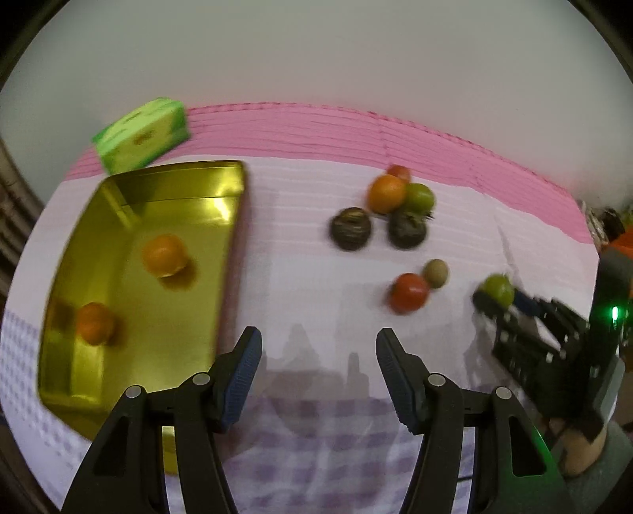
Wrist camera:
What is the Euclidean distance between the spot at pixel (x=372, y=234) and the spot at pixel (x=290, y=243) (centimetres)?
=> about 7.7cm
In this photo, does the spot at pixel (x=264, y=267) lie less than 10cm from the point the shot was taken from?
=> nope
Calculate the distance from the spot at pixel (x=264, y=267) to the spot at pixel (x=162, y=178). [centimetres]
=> about 13.9cm
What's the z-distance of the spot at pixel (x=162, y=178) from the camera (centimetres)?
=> about 19.3cm
